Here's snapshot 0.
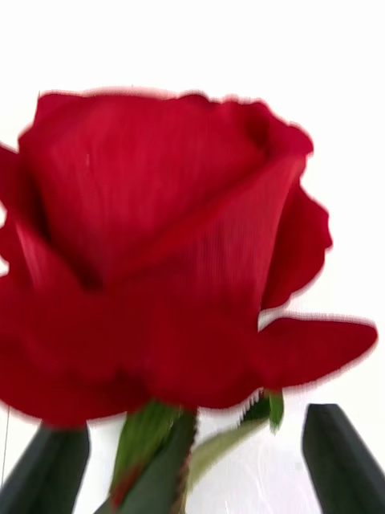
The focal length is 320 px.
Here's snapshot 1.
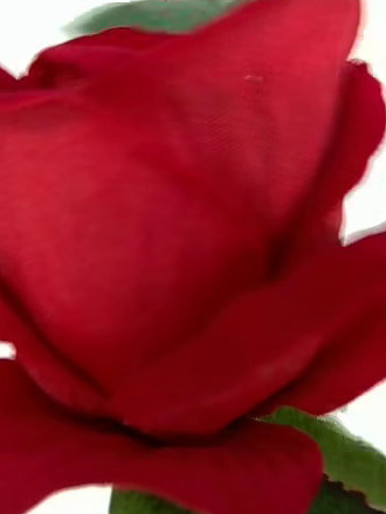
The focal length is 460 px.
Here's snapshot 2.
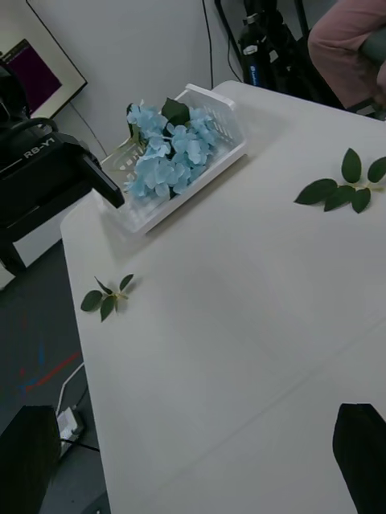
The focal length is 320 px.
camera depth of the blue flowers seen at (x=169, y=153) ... 72.1 cm
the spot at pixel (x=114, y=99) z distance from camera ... 213.2 cm
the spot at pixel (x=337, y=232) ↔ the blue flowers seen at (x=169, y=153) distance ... 41.1 cm
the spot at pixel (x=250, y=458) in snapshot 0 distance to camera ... 13.2 cm
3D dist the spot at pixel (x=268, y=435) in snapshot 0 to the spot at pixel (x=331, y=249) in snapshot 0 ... 8.1 cm
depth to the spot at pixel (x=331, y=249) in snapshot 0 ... 11.3 cm
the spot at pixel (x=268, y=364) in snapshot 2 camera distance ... 43.1 cm
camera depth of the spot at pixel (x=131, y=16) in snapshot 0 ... 10.0 cm
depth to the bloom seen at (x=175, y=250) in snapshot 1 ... 14.1 cm
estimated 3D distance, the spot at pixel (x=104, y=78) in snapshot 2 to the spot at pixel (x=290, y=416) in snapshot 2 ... 224.5 cm
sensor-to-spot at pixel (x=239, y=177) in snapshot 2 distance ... 69.4 cm
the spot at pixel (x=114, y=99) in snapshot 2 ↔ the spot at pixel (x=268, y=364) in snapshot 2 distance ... 218.2 cm
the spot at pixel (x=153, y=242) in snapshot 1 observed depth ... 13.9 cm
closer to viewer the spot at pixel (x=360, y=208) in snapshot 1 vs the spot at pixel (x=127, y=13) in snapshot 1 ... The spot at pixel (x=127, y=13) in snapshot 1
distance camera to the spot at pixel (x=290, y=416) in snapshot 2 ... 38.2 cm
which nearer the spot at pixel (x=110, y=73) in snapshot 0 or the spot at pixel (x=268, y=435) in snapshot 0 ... The spot at pixel (x=110, y=73) in snapshot 0
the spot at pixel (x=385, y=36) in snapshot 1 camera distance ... 27.2 cm
